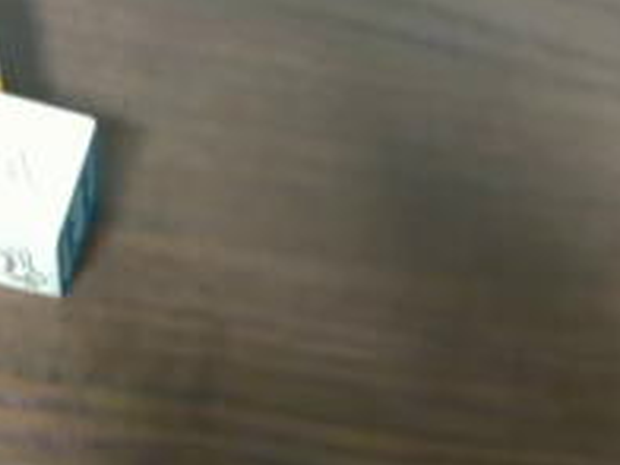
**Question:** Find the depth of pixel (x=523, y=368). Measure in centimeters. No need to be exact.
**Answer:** Roughly 24cm.

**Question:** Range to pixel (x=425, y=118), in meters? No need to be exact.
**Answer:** About 0.27m.

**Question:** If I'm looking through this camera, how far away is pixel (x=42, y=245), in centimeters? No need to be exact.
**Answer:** Its depth is about 21cm.

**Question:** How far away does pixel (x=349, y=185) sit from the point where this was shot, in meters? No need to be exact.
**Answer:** Somewhere near 0.26m.

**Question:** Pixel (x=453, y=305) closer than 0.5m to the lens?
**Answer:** yes

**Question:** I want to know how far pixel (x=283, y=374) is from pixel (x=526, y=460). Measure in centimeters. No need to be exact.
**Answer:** 6cm or so.

